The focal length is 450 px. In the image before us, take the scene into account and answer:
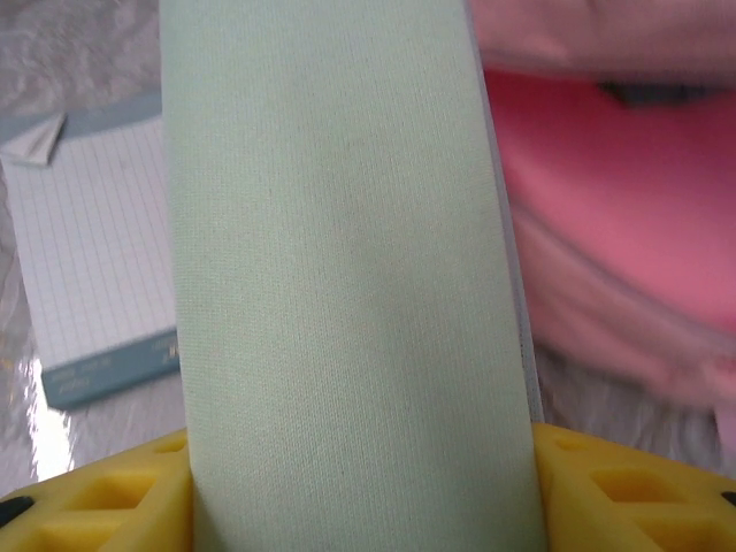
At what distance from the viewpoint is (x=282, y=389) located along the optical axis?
68 mm

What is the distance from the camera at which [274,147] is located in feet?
0.242

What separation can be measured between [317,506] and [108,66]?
28.8cm

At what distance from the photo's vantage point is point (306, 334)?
69mm

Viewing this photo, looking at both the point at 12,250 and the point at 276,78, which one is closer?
the point at 276,78

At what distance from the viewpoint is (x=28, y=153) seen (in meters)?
0.229

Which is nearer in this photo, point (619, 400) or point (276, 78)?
point (276, 78)

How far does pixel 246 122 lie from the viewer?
0.245ft

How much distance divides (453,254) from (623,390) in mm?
205

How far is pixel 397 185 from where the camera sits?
75 mm

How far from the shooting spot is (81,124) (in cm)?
24.1

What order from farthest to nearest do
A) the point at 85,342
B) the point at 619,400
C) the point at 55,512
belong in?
the point at 619,400
the point at 85,342
the point at 55,512

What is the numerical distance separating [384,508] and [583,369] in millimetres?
196

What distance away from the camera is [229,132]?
0.075m

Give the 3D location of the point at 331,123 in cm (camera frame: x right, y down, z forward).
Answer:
(-0.6, -2.6, 7.6)

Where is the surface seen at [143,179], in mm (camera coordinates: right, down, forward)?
(-119, -51, 234)

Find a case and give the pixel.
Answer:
(633, 196)

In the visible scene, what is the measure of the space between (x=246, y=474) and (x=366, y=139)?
0.057 m
